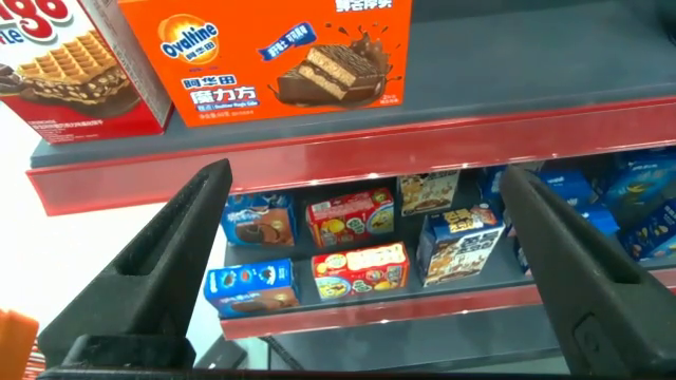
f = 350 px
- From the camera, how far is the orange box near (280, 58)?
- ~23.3 centimeters
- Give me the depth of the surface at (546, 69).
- ~29.6 centimeters
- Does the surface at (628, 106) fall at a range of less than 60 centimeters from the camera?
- yep
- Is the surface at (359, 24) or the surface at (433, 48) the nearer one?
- the surface at (359, 24)
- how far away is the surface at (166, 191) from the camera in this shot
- ~28.4 centimeters
